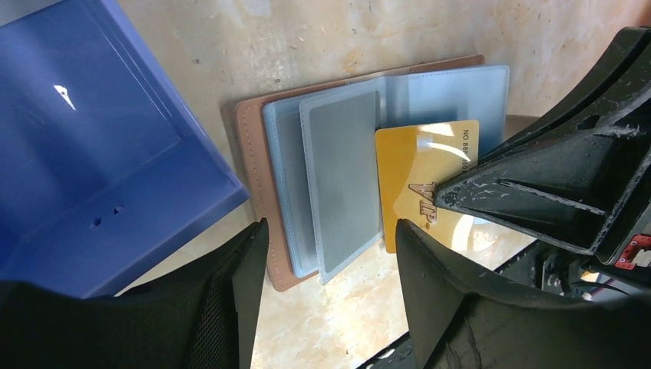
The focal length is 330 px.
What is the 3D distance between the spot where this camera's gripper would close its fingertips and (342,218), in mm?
31

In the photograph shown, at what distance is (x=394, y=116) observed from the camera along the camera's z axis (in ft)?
0.597

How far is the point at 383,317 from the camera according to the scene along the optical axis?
24.4cm

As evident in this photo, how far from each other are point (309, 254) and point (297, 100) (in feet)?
0.268

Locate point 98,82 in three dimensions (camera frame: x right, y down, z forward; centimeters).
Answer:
(-8.6, -3.8, 12.1)

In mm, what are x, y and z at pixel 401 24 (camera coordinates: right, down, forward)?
(39, -87, 179)

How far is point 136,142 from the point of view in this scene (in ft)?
0.435

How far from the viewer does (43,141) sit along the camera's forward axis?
11.8 centimetres

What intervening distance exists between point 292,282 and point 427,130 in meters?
0.112

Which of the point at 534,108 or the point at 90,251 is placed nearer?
the point at 90,251

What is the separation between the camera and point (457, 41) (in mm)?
202

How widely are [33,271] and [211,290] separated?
0.072 metres

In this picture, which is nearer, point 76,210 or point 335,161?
point 76,210

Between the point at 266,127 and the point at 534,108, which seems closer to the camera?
the point at 266,127

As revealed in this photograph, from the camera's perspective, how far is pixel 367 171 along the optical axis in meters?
0.184

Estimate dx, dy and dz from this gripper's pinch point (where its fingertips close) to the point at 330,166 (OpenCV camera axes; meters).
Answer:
(0.000, -0.028, 0.016)

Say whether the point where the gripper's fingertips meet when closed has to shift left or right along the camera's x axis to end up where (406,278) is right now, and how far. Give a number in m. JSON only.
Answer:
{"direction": "right", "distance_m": 0.028}

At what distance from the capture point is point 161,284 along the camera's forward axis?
0.077m

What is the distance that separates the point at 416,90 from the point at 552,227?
0.338ft

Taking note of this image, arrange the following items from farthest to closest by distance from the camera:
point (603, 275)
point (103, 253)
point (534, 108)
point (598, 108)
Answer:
point (603, 275) > point (534, 108) > point (598, 108) > point (103, 253)

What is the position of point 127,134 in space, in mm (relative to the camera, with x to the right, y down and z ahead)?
(-81, -20, 130)

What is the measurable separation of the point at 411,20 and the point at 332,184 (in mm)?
101

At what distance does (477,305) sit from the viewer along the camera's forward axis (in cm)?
6.5

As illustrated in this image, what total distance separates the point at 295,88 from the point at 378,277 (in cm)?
13.8

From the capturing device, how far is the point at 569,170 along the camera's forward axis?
162 millimetres

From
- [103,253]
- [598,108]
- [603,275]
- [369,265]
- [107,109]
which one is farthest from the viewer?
[603,275]

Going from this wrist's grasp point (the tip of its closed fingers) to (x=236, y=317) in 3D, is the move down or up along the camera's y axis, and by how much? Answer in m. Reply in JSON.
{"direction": "down", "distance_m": 0.020}
